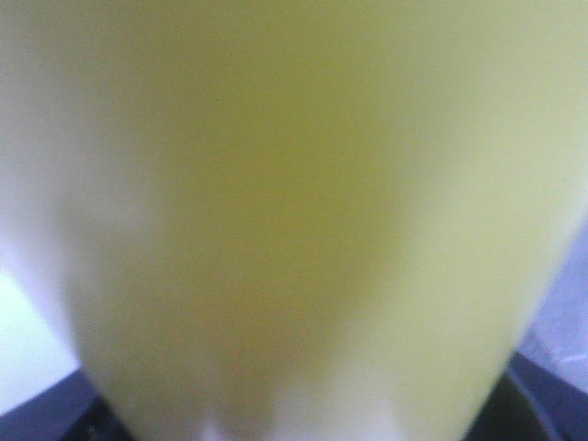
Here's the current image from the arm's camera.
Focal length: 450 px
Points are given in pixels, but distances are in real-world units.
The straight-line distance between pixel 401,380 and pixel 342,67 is 2 in.
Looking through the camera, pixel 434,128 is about 2 in away.
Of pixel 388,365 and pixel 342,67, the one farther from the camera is pixel 388,365.
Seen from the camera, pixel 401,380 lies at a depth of 3 in.
